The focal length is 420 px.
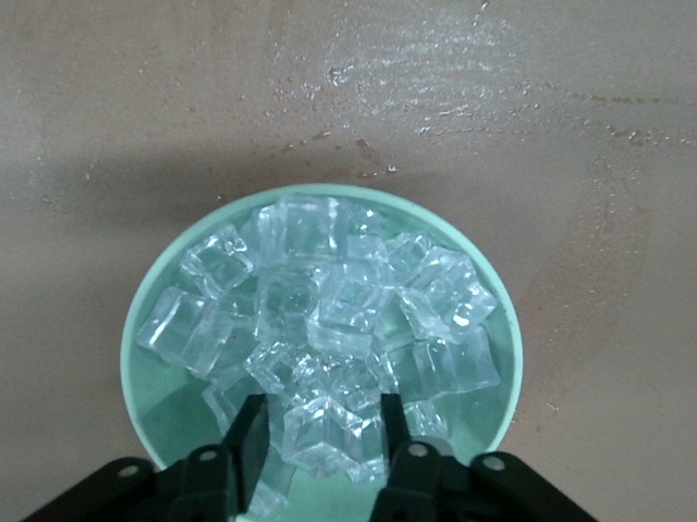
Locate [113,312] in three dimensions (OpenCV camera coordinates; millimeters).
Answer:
(-106, 22, 188)

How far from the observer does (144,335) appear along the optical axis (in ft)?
0.450

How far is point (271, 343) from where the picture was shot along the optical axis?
15.3cm

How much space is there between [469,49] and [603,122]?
0.210 feet

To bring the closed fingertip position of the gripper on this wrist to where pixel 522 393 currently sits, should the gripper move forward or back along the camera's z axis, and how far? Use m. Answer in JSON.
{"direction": "forward", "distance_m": 0.044}

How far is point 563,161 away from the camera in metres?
0.177

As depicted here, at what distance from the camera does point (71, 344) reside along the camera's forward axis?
0.191m

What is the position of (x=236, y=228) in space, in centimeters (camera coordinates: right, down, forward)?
(-3.5, -1.0, 12.9)

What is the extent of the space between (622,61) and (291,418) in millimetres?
191

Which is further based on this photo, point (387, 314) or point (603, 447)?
point (603, 447)

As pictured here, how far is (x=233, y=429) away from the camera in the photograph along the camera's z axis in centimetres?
13.1

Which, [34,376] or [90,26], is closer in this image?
[90,26]

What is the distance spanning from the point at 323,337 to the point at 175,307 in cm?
5.1

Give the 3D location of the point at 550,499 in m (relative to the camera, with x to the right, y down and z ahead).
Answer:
(0.045, 0.053, 0.094)

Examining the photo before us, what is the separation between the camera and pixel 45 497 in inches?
8.43

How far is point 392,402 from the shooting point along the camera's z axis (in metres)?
0.146

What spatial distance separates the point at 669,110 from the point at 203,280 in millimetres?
195

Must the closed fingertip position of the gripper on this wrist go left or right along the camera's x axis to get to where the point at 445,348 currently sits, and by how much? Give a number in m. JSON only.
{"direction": "right", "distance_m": 0.045}

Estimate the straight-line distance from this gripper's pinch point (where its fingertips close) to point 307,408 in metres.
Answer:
0.008

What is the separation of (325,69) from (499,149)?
0.078 meters

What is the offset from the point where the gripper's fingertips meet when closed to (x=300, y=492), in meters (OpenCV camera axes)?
(-0.009, 0.032, 0.003)

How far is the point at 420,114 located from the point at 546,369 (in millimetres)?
135

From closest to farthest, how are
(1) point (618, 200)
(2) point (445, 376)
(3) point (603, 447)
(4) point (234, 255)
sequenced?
(4) point (234, 255)
(2) point (445, 376)
(1) point (618, 200)
(3) point (603, 447)

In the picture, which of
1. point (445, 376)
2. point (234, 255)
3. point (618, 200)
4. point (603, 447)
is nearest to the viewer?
point (234, 255)

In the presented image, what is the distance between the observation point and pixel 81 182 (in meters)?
0.171

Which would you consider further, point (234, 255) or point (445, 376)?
point (445, 376)

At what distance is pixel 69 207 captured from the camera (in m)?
0.174
